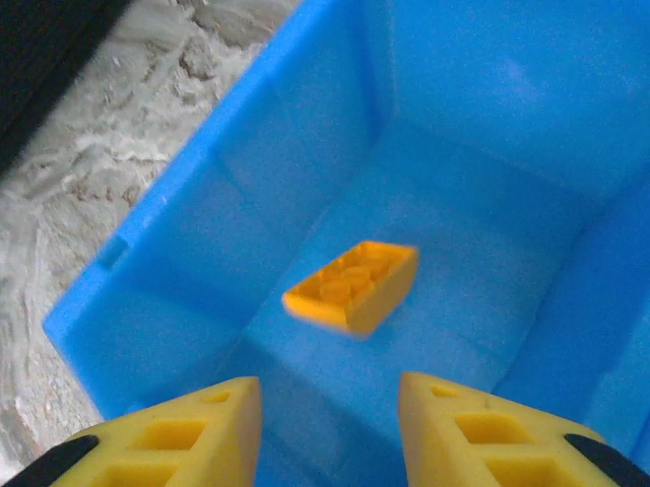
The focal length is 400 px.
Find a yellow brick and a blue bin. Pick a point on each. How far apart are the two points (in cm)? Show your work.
Yellow brick: at (358, 289), depth ~ 17.3 cm
Blue bin: at (472, 132), depth ~ 22.1 cm
Difference across the image ~ 10.7 cm
Depth difference = 22.1 - 17.3 = 4.8 cm
Distance = sqrt(difference across the image**2 + depth difference**2) = sqrt(10.7**2 + 4.8**2) = 11.7 cm
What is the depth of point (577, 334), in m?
0.13
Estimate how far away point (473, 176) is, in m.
0.23
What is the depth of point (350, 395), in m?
0.20
